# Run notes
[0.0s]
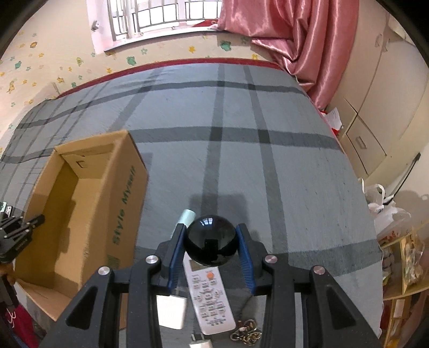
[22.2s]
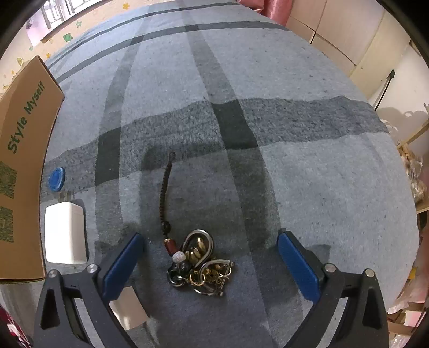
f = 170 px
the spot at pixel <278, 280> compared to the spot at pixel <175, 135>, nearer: the spot at pixel <278, 280>
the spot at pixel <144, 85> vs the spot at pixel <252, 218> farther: the spot at pixel <144, 85>
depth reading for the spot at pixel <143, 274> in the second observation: 97 millimetres
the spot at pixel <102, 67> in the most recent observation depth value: 185 millimetres
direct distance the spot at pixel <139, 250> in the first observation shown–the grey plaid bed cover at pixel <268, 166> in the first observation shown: 290 millimetres
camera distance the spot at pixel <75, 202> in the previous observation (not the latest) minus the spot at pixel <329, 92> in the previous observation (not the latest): -559 millimetres
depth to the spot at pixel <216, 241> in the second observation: 103 millimetres
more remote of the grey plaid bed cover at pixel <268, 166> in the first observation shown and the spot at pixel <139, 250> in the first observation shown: the grey plaid bed cover at pixel <268, 166> in the first observation shown
